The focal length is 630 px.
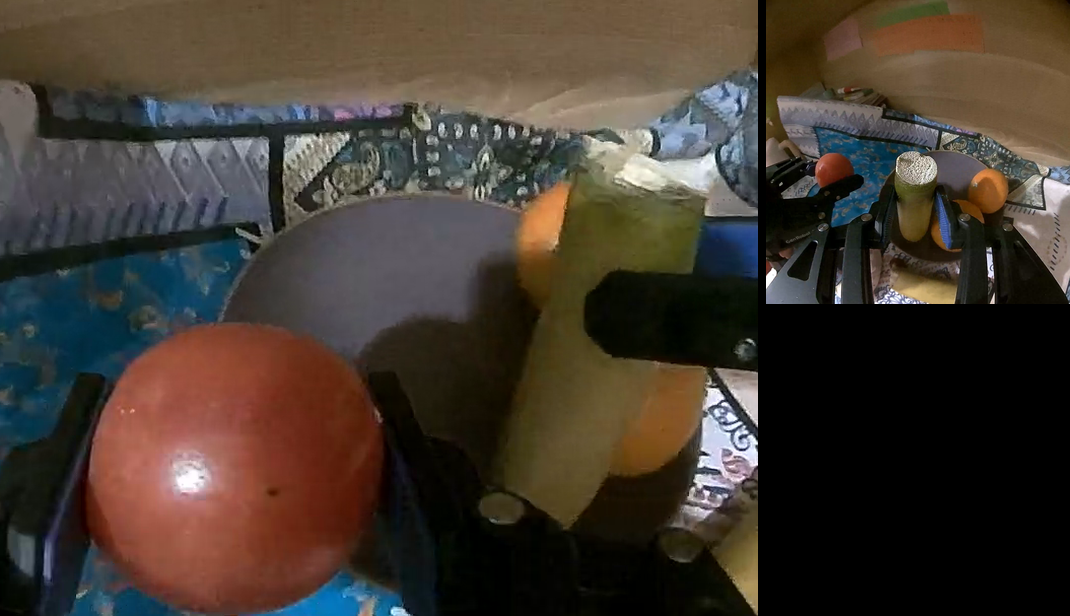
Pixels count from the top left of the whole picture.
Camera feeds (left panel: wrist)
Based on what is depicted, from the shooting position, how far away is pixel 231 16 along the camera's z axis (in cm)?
24.2

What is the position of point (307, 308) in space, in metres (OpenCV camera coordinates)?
(-0.029, 0.000, 0.253)

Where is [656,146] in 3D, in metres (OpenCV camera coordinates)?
(0.175, -0.091, 0.350)

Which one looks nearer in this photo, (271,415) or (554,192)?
(271,415)

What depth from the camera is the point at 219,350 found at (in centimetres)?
9.1

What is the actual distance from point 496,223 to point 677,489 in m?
0.15

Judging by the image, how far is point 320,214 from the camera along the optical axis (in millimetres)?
277

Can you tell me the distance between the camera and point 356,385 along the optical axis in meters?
0.10

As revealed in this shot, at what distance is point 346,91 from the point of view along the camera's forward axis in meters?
0.29

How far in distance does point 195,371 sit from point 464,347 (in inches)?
7.12

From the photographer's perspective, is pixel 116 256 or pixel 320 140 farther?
pixel 320 140

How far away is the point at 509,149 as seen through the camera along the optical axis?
1.065 feet

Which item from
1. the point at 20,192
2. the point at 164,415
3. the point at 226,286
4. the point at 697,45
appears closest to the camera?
the point at 164,415

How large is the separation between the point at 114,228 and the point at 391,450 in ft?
0.56

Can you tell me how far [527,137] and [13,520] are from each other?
0.31m

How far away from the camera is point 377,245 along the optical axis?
28.1 centimetres

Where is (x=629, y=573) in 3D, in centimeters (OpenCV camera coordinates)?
(3.8, 3.8, 7.9)

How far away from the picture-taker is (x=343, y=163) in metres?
0.29

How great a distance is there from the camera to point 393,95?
0.998 feet

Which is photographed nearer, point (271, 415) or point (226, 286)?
point (271, 415)

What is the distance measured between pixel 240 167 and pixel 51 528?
222mm

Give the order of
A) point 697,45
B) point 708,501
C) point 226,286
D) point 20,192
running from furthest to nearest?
point 697,45, point 226,286, point 708,501, point 20,192

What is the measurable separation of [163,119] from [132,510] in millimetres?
207
